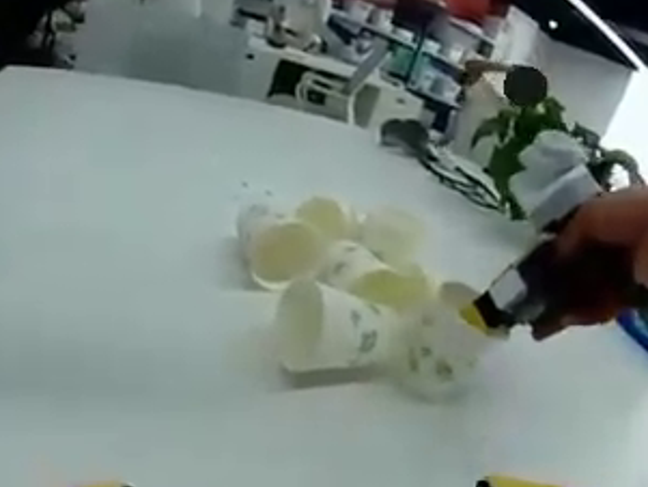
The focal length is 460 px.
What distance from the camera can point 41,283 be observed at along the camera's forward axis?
327 mm

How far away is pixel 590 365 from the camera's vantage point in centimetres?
54.2

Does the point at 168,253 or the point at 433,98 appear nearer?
the point at 168,253

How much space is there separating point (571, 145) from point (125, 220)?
43.8 centimetres

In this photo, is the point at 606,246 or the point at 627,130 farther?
the point at 627,130

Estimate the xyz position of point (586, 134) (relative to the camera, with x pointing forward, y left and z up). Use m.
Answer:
(0.772, -0.515, 0.220)

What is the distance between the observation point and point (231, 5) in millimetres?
2817

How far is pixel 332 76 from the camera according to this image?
3067 millimetres

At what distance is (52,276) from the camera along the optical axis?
340 mm

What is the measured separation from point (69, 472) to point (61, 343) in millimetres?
109

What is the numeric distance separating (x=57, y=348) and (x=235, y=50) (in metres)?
1.031

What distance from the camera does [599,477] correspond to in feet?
1.140

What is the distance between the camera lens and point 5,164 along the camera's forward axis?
18.49 inches

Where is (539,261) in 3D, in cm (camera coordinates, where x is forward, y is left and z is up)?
(32.1, -16.5, -1.2)

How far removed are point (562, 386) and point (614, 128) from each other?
19.501 ft

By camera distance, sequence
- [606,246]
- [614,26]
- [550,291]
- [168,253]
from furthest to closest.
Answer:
[614,26]
[168,253]
[550,291]
[606,246]

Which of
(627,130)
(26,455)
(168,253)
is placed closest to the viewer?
(26,455)

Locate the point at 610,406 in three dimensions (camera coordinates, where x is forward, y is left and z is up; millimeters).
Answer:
(466, -365, -196)

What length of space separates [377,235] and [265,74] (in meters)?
2.673

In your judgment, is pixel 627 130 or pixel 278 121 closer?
pixel 278 121

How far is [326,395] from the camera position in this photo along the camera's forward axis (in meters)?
0.341

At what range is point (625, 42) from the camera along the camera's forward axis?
4451 mm

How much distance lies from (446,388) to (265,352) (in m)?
0.164
